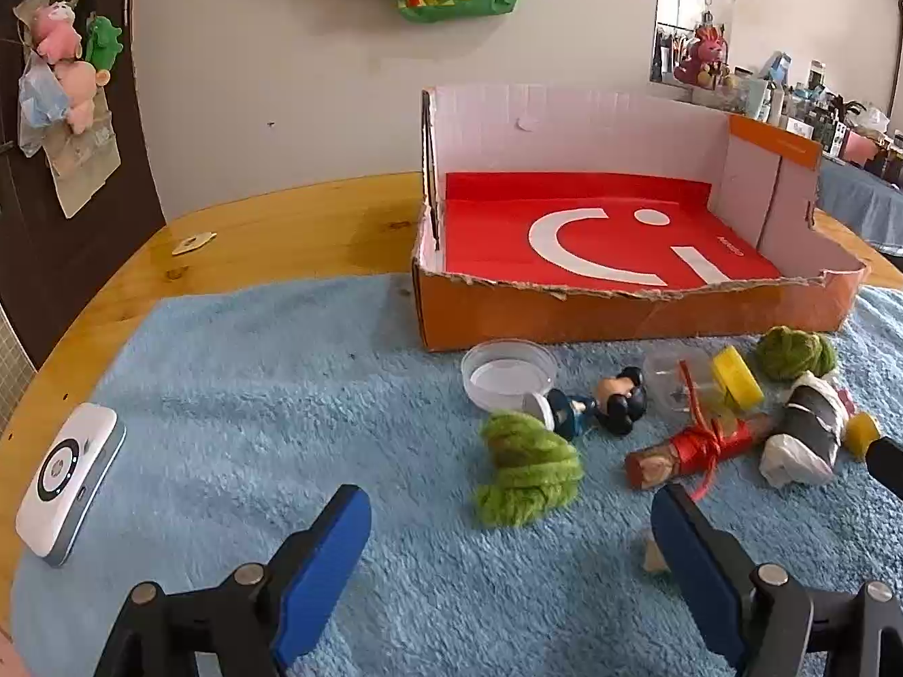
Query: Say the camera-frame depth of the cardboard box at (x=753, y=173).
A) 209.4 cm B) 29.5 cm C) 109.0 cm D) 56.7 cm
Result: B
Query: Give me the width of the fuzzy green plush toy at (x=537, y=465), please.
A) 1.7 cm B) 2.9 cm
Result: B
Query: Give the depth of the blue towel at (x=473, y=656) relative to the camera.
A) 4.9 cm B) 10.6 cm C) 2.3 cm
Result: B
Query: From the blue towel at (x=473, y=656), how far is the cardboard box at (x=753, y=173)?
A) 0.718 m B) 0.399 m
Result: B
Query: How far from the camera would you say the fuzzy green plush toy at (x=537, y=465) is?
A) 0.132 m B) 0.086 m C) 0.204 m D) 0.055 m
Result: A
